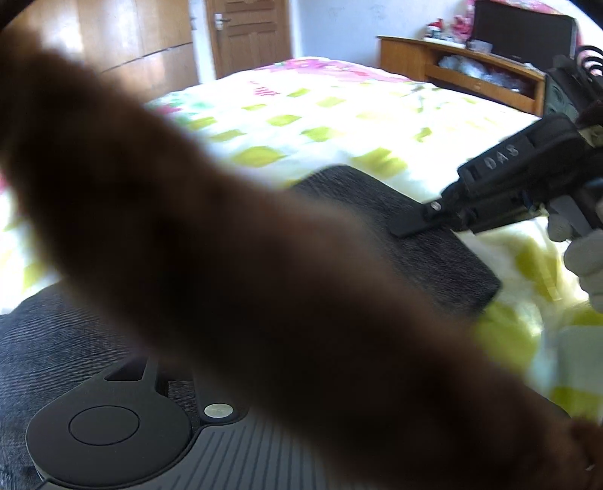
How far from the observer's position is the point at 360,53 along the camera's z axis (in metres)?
1.92

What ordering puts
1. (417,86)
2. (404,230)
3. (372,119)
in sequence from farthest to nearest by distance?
(417,86) → (372,119) → (404,230)

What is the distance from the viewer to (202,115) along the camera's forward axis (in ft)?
1.66

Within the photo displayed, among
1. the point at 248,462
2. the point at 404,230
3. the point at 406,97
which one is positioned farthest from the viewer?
the point at 406,97

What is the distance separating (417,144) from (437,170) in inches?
2.70

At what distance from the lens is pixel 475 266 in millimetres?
180

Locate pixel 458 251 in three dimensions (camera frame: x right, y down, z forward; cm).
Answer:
(11.7, -0.6, 18.7)

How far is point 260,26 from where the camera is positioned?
6.942ft

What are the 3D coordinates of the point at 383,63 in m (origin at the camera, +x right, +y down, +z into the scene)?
(0.494, -1.191, 1.349)

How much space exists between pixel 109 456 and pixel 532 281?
0.28 meters

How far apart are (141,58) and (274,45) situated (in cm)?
152.5

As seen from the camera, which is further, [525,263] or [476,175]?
[525,263]

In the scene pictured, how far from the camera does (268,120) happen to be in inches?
17.31

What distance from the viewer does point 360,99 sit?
481 mm

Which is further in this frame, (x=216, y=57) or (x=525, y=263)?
(x=216, y=57)

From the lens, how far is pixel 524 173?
125mm

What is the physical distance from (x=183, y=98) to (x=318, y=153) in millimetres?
650

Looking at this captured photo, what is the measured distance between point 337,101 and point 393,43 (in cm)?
128.9

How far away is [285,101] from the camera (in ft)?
1.71

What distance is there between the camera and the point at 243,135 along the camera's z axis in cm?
39.6

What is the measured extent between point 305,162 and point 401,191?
4.64 inches

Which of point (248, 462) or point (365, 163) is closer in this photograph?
point (248, 462)

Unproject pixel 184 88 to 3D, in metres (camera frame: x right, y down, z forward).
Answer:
(-0.916, -1.350, 1.769)
